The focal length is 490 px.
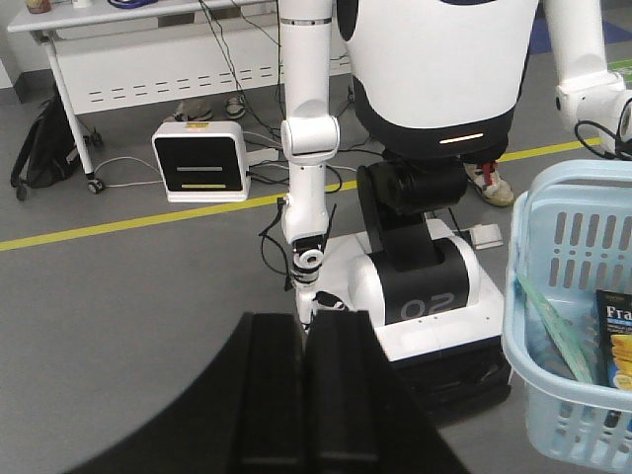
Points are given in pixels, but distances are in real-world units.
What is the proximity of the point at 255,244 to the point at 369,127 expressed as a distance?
108.9 centimetres

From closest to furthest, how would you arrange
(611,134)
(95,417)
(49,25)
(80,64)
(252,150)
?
1. (611,134)
2. (95,417)
3. (49,25)
4. (80,64)
5. (252,150)

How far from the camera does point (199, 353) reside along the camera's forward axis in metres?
1.50

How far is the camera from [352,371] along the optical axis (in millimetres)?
93

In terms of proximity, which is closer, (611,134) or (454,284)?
(611,134)

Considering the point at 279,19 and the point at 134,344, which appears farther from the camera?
the point at 134,344

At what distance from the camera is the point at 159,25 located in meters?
2.29

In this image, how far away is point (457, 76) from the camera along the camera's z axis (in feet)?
2.48

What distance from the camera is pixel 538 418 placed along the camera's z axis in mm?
399

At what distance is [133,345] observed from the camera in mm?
1543

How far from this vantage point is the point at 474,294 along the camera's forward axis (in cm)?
115.4

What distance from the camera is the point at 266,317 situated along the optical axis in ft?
0.37

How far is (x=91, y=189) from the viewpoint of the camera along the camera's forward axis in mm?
2228

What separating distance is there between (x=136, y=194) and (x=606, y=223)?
6.626 ft

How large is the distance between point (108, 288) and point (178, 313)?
0.31 m

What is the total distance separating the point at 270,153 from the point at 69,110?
0.90 m

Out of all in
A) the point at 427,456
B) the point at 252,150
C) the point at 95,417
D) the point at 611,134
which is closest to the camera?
the point at 427,456

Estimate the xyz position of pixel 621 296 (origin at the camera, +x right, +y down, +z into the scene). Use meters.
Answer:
(0.345, 0.088, 0.530)

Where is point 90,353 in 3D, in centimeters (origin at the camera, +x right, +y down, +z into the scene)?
(-66.5, 43.0, 153.4)

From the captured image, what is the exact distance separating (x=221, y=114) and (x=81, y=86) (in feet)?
2.77

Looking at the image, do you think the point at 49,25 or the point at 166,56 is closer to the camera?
the point at 49,25

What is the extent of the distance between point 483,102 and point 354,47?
22.7 cm

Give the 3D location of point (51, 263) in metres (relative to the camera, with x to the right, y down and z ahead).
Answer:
(-0.967, 0.182, 1.887)
